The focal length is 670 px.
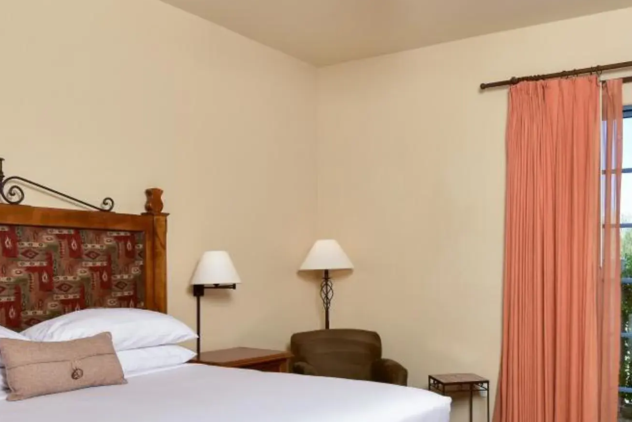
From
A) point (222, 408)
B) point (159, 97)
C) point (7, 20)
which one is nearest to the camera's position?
point (222, 408)

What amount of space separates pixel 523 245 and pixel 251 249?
6.30ft

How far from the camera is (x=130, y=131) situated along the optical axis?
420cm

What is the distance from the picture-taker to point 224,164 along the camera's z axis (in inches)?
188

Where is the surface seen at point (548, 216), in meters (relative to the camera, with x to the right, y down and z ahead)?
(1.52, 0.04, 4.24)

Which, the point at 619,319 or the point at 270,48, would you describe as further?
the point at 270,48

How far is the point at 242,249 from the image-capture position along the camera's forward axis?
15.8 feet

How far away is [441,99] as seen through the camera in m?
4.95

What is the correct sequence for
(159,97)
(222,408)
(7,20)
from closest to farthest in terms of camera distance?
(222,408) → (7,20) → (159,97)

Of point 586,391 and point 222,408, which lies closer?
point 222,408

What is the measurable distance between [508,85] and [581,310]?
5.30 feet

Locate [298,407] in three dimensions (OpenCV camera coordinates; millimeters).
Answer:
(-59, 712, 2370)

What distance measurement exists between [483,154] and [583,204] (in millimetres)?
855

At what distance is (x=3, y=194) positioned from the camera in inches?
142

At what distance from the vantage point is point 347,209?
541cm

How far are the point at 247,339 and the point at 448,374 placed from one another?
147 cm

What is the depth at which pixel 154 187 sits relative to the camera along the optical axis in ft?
14.1

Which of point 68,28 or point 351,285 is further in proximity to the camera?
point 351,285

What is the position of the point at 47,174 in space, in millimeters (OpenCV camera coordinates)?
(-1380, -166, 3784)

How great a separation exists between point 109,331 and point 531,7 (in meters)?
3.12

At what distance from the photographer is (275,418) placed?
2.21 meters

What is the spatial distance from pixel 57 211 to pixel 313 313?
2.29 m

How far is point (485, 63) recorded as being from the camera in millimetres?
4757
